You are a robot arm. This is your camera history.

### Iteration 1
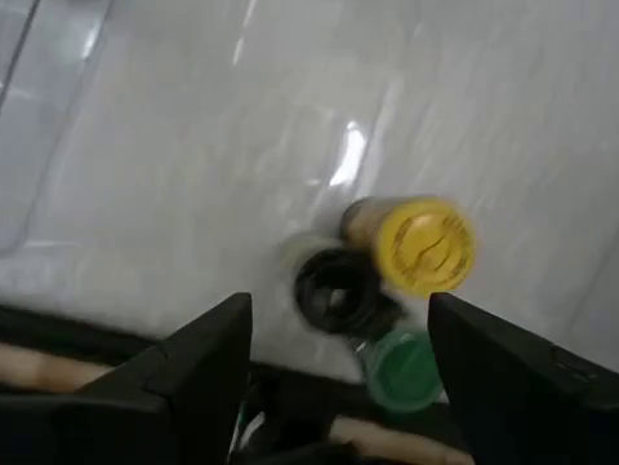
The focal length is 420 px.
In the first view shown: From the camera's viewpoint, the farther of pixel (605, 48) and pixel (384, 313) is pixel (605, 48).
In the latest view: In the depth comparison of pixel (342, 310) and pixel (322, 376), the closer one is pixel (342, 310).

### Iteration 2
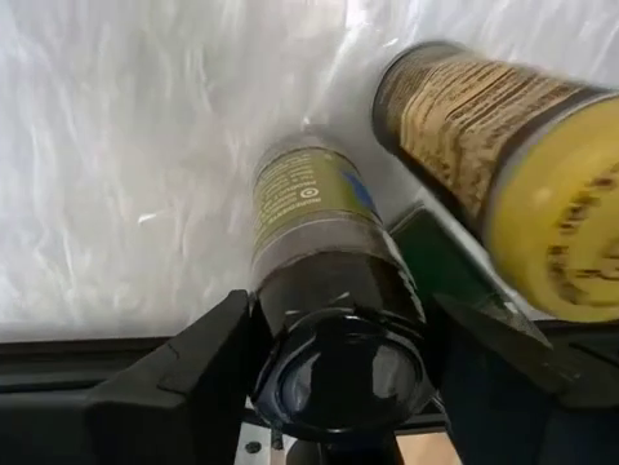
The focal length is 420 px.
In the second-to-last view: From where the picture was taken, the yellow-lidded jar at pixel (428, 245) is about 0.21 metres away.
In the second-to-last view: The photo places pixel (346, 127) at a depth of 0.30 metres.
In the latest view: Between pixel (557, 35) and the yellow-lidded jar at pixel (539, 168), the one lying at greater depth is pixel (557, 35).
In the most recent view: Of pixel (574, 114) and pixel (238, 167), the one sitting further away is pixel (238, 167).
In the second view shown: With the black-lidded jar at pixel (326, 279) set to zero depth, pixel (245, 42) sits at 0.06 metres.
